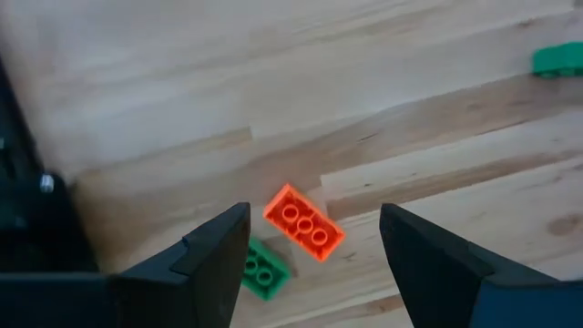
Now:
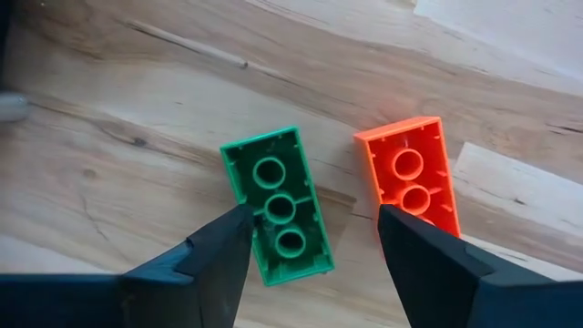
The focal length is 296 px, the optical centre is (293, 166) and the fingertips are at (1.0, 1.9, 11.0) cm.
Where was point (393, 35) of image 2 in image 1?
[252, 153]
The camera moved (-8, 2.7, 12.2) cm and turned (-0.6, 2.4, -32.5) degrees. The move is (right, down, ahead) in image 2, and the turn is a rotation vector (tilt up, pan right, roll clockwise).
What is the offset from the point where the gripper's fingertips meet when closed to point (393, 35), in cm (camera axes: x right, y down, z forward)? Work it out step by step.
In image 1: (252, 153)
Lens distortion: small
Without the rotation = (252, 153) rotated by (0.6, -2.4, 32.5) degrees = (254, 126)
Shift in x = 254 - 393 = -139 px
Pixels from centre = 254 - 293 = -39 px
Depth = (focal length × move right - pixels from centre × move ahead) / shift = (296 × (-8) - (-39) × 12.2) / (-139) = (-2368 - (-475.8)) / (-139) = -1892.2 / (-139) = 13.6 cm
Right of the camera = (x - centre x) × depth / focal length = (393 - 293) × 13.6 / 296 = 4.6 cm
Down from the camera = (y - centre y) × depth / focal length = (35 - 166) × 13.6 / 296 = -6.0 cm
From the fingertips = (right, down, depth) - fingertips = (4.6, -6.0, 13.6) - (1.0, 1.9, 11.0) = (3.6, -7.9, 2.6) cm
Would closing now pinch that exact spot? no
